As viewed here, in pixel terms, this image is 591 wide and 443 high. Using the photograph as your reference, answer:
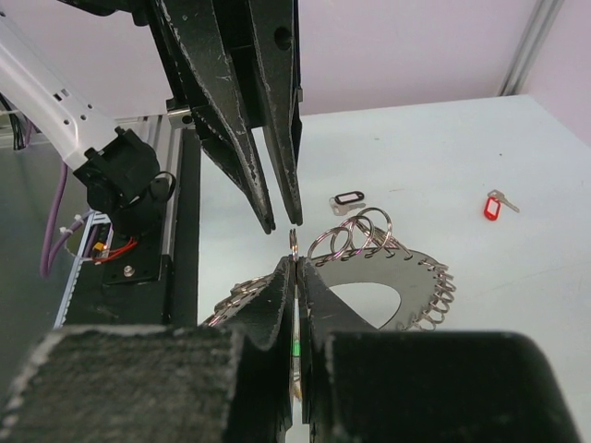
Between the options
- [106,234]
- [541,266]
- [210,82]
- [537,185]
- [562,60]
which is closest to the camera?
[210,82]

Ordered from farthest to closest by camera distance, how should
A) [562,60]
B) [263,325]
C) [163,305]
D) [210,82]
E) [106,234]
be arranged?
[562,60] > [106,234] > [163,305] > [210,82] > [263,325]

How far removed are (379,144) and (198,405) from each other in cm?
67.2

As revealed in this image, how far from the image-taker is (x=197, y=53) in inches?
5.81

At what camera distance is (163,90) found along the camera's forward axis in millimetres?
704

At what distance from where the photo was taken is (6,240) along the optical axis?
524 mm

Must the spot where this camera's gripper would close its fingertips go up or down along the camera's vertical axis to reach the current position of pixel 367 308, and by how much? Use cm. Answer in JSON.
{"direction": "down", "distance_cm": 8.8}

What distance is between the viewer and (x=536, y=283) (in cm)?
46.1

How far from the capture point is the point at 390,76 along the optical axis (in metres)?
0.755

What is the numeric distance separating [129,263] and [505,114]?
0.741 meters

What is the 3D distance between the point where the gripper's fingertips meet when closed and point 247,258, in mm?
356

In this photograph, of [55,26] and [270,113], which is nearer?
[270,113]

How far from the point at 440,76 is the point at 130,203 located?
67.5 cm

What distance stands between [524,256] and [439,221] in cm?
12.0

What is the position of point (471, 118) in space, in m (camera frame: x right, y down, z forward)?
(0.343, -0.210, 0.716)

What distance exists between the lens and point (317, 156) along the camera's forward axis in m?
0.642

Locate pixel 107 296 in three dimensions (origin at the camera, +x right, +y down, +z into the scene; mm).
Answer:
(-242, 93, 452)

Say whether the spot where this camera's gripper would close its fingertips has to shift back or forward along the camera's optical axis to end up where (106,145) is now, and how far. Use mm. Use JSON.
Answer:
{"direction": "forward", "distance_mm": 267}

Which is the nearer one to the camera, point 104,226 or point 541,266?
point 541,266

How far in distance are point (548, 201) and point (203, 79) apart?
59.5 cm

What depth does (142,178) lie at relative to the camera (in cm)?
44.9

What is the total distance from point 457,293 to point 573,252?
7.43 inches

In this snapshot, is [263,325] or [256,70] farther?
[256,70]

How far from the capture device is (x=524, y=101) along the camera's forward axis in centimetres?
75.8

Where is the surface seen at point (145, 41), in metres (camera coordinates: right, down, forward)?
(-0.273, -0.323, 0.633)

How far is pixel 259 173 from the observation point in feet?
0.523

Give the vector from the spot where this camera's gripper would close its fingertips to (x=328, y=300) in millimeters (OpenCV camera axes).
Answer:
(9, 4, -53)
